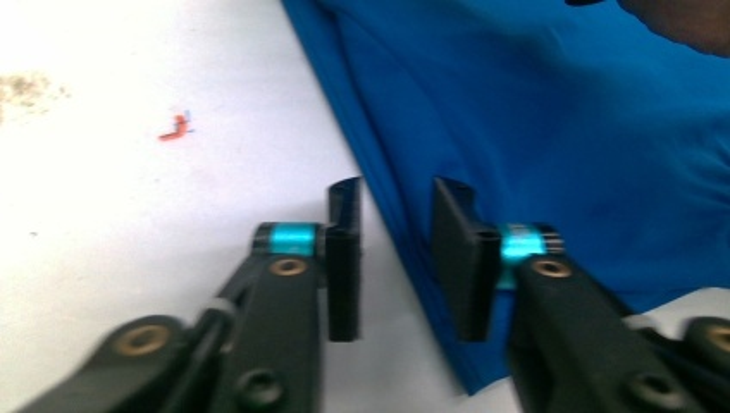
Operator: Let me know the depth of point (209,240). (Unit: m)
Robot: 0.106 meters
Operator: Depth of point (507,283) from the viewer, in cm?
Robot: 8.2 centimeters
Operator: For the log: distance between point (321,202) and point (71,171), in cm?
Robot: 7.3 centimeters
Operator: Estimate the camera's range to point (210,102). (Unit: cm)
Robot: 13.0 centimeters
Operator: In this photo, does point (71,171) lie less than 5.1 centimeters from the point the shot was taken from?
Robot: no
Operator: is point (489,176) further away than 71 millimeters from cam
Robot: yes
